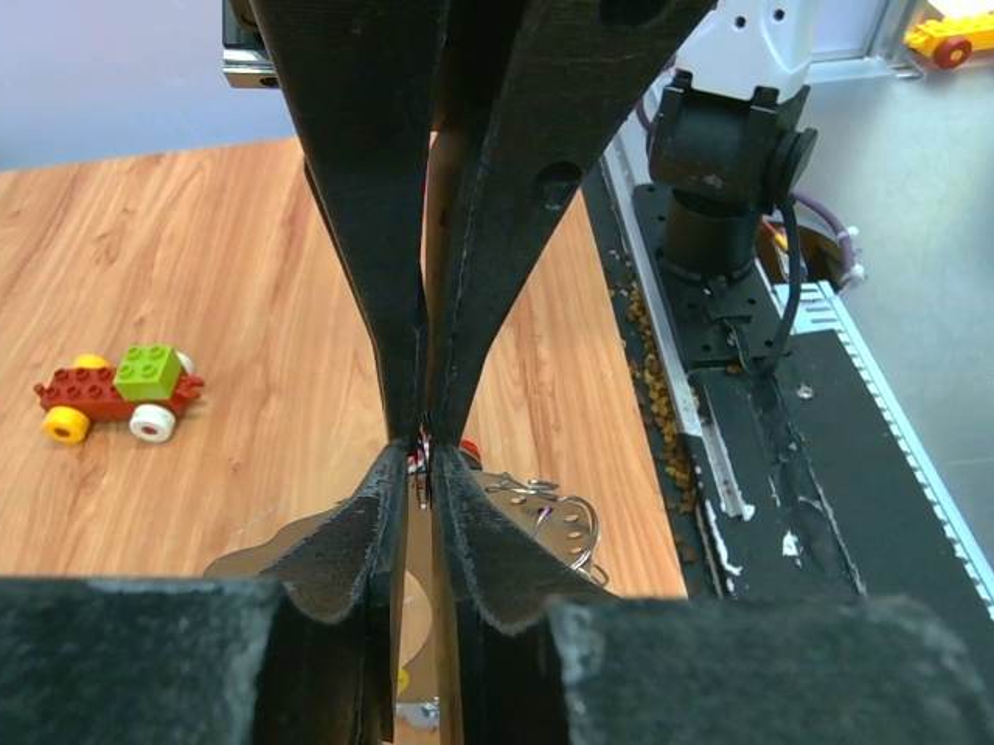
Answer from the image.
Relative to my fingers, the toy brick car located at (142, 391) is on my left.
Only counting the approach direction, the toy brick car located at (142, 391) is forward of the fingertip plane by 19 cm.
